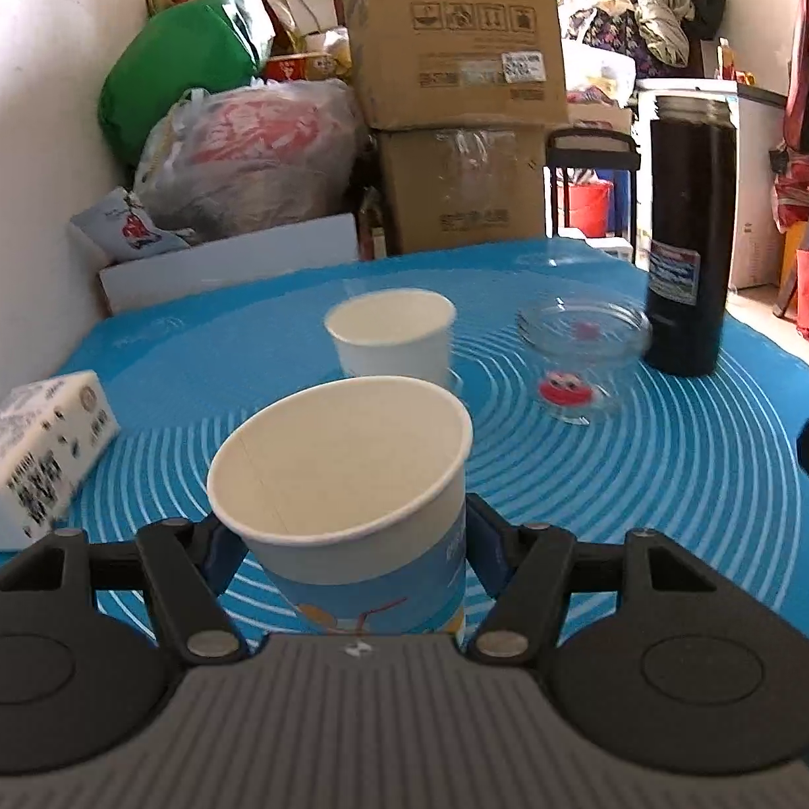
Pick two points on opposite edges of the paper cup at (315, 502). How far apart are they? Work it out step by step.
Real span ≈ 5.5 cm
Endpoints: (208, 498), (464, 509)
Apparent span = √((464 - 208)² + (509 - 498)²) = 256 px
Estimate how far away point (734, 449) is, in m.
0.22
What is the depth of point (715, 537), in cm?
17.7
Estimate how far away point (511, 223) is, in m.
0.68
